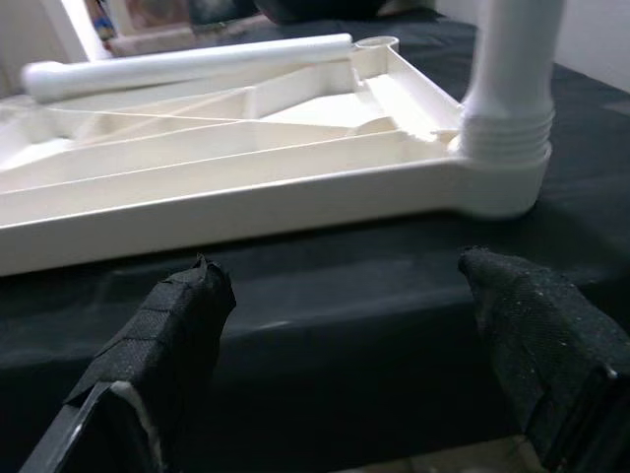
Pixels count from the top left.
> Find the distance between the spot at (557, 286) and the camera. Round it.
3 in
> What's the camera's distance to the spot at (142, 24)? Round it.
42 in
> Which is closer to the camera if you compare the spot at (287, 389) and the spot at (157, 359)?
the spot at (157, 359)
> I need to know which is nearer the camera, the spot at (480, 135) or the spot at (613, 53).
the spot at (480, 135)
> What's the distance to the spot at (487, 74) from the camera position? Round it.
7 in
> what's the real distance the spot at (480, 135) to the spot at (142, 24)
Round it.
45 in
